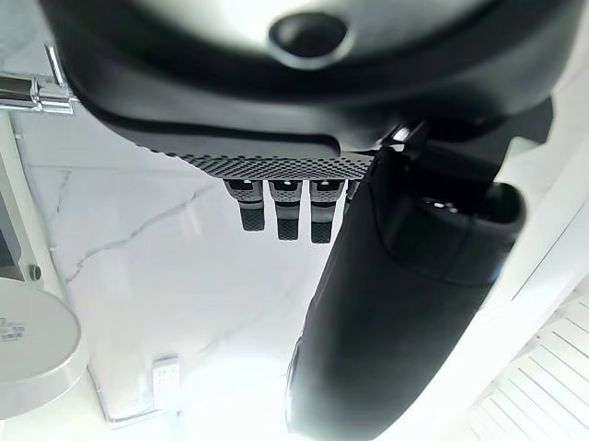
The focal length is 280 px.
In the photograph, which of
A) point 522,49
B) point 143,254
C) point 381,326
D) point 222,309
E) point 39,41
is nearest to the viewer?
point 522,49

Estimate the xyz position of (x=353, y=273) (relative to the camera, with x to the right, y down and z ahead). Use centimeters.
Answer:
(1.0, 0.9, 6.1)

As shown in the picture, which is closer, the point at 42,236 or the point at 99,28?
the point at 99,28

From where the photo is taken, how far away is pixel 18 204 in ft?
1.359

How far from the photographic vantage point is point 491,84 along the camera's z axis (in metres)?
0.044

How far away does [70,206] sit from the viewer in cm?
49.2

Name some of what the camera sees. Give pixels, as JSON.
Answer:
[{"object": "plate", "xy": [31, 354]}]

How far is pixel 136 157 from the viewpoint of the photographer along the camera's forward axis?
503 mm

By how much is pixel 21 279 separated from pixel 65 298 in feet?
0.737

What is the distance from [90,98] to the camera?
0.176ft

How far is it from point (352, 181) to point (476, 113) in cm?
8.6

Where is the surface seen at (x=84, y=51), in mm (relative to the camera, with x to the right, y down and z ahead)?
(-37, -30, 45)

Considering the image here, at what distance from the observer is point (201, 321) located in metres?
0.796

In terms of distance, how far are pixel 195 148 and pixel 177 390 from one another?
103.7 centimetres

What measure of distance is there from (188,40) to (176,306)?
31.01 inches

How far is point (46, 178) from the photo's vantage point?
1.492 feet

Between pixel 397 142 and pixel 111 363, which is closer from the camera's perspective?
pixel 397 142

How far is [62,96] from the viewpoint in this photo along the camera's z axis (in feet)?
1.044
